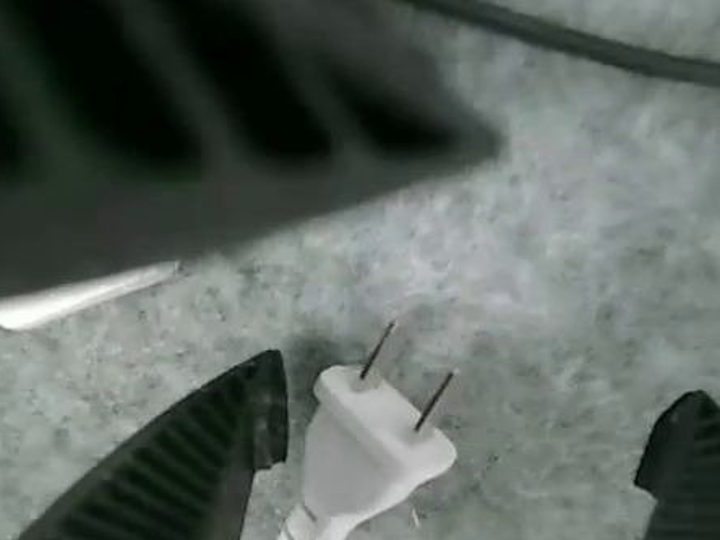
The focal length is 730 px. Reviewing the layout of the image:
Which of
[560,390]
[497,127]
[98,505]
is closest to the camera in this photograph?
[98,505]

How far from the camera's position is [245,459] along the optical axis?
10.8cm

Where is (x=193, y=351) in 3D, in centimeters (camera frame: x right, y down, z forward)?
(-2.9, 1.4, 12.6)

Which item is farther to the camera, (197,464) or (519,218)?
(519,218)

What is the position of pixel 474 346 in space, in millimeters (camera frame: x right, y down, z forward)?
(20, 13, 129)

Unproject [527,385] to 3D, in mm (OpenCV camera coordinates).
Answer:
(30, 21, 133)

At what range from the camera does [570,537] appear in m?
0.15

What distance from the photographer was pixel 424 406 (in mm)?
134

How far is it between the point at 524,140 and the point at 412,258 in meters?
0.03

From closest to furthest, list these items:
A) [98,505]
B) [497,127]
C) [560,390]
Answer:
[98,505] → [497,127] → [560,390]

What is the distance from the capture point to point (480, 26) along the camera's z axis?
0.11 meters

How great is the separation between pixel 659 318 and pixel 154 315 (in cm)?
8.7

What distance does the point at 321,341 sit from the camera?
0.13 meters

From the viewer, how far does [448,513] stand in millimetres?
144

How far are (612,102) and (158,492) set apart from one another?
0.282 feet

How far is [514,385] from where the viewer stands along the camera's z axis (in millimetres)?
133

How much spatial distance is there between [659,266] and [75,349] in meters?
0.10

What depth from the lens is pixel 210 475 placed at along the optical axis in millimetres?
98

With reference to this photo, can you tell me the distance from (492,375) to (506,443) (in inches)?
0.61

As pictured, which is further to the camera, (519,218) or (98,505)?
(519,218)

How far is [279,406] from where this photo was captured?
0.377ft

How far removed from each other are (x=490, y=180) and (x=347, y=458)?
0.05 m
